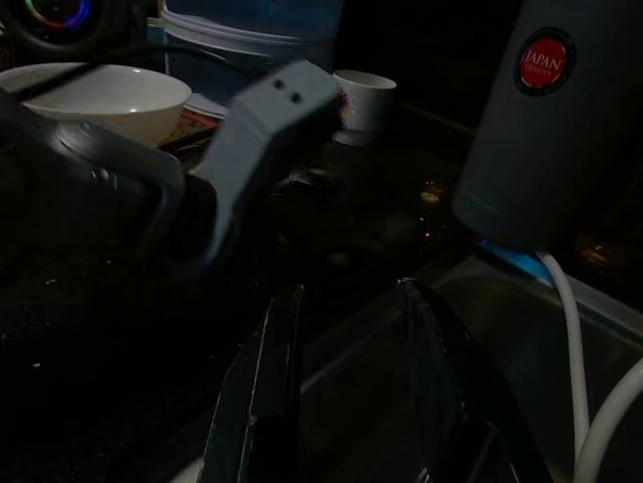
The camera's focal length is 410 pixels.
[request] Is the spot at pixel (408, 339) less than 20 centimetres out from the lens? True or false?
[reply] True
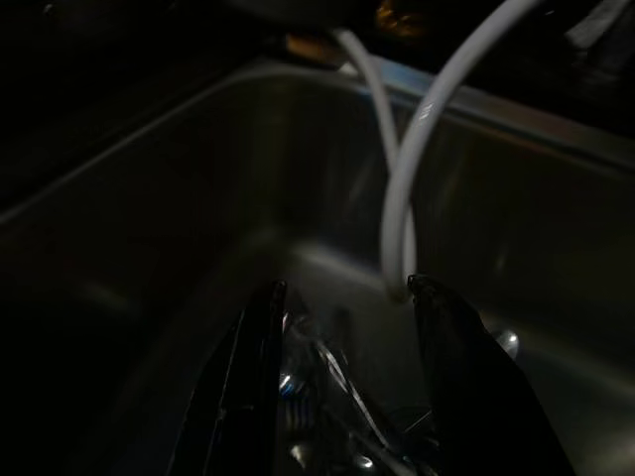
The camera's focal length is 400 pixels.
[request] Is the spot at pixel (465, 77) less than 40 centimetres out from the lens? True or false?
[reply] True
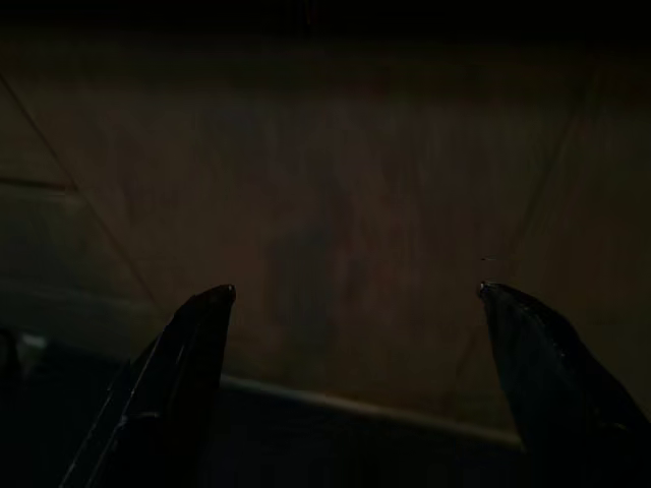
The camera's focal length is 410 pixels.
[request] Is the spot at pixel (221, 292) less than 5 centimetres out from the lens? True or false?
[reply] False
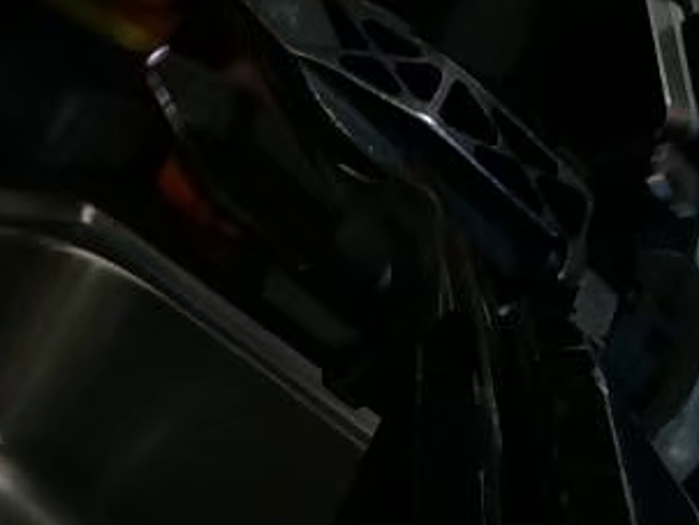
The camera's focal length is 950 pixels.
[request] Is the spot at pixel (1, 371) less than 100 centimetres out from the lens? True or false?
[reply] True
